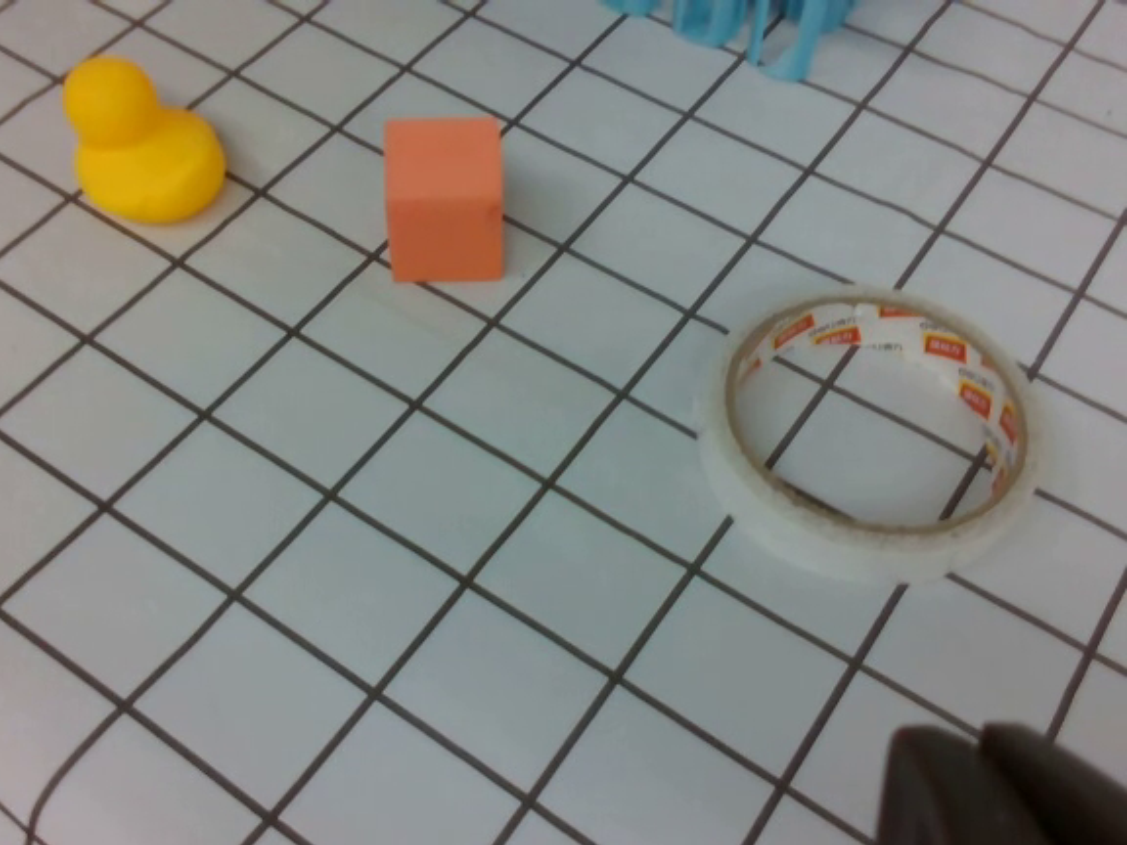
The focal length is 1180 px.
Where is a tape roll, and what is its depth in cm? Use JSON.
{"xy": [924, 333], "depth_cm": 36.5}
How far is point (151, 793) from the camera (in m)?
0.299
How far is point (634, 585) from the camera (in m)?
0.333
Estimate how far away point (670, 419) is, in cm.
36.4
